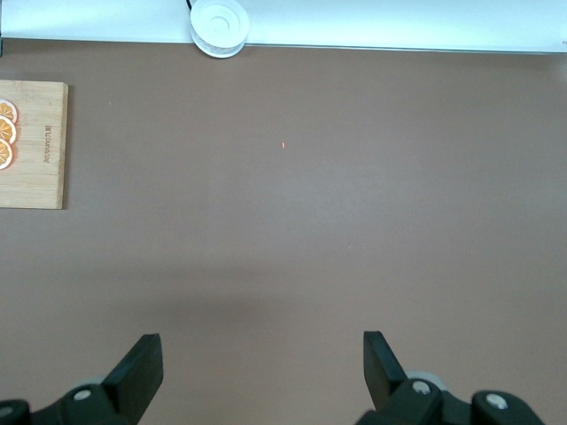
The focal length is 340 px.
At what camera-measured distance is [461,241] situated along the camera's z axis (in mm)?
650

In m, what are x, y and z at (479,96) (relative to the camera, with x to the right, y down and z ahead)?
(0.375, -0.226, 0.657)

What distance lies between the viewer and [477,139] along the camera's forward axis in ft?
2.149

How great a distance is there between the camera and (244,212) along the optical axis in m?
0.647

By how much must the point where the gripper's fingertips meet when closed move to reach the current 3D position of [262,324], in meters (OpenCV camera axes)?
(-0.032, 0.148, 0.479)

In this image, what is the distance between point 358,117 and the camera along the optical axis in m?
0.653

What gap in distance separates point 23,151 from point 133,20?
0.318 m

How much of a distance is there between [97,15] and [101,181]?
1.002 feet

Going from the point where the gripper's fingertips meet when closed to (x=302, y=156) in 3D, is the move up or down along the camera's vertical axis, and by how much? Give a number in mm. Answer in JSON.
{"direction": "up", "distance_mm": 169}

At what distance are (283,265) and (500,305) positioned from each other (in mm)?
420

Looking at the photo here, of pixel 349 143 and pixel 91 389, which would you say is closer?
pixel 91 389

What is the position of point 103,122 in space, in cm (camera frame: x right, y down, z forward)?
(-34.7, -17.4, 64.8)

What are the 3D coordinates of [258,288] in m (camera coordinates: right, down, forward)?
(-0.052, 0.140, 0.644)

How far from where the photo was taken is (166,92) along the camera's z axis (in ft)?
2.133

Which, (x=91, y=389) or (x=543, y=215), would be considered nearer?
(x=91, y=389)

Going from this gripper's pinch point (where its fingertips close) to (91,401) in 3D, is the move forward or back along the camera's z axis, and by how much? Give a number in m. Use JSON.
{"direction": "back", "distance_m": 0.064}

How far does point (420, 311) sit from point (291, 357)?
0.846 feet

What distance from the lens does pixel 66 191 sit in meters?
0.643

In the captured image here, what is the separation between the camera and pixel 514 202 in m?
0.653

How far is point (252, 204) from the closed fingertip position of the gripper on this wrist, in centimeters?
49.3

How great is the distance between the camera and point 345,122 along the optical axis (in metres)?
0.653

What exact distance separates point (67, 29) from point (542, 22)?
0.888 metres

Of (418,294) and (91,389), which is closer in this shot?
(91,389)

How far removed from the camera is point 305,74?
65.4 centimetres

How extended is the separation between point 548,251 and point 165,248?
73.2 cm
